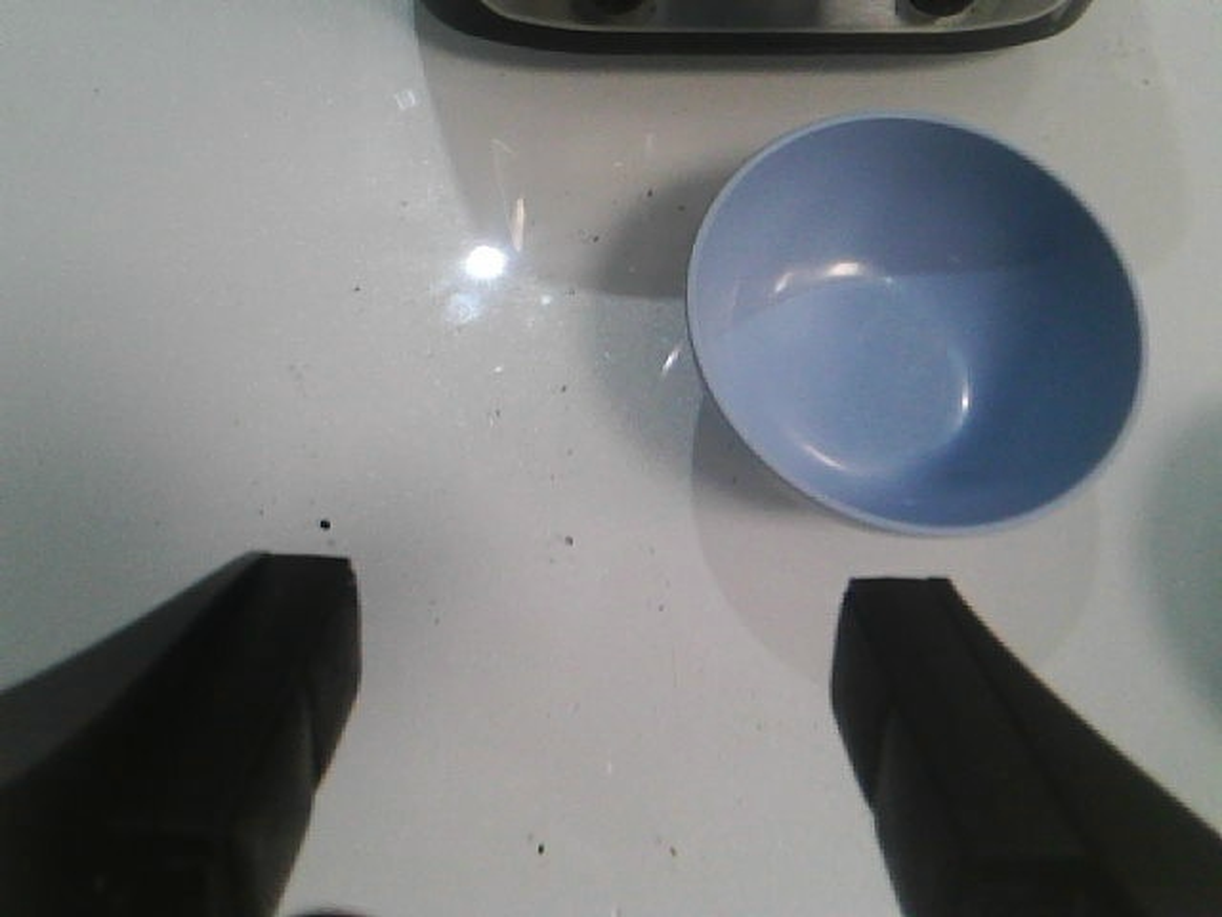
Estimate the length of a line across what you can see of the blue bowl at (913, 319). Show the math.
Physical span ≈ 13.3 cm
Edges: (705, 219), (1123, 428)
Span in pixels = √((1123 - 705)² + (428 - 219)²) = 467 px
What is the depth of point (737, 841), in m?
0.275
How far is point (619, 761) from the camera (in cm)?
28.1
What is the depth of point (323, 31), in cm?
37.1
